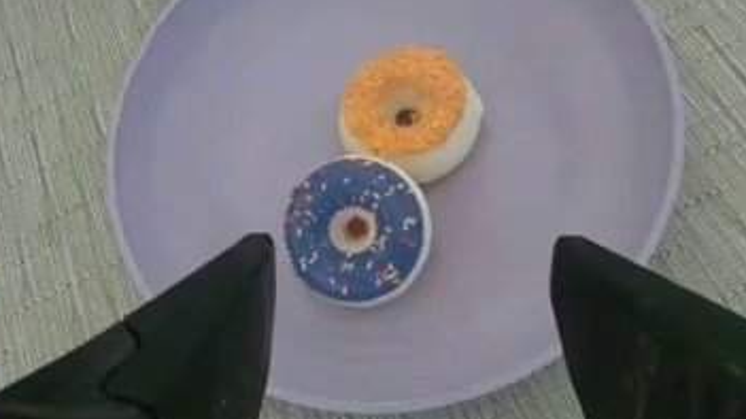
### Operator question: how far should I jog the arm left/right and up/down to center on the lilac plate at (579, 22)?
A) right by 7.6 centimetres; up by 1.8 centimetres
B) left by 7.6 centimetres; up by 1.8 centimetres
A) right by 7.6 centimetres; up by 1.8 centimetres

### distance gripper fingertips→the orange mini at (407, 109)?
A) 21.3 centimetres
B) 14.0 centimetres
B) 14.0 centimetres

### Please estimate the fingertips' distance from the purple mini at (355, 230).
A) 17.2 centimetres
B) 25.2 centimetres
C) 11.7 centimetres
C) 11.7 centimetres

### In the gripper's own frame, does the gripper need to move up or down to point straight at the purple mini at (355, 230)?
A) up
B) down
B) down

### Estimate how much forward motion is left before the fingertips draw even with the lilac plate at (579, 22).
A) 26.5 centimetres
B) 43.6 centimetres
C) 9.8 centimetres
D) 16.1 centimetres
D) 16.1 centimetres

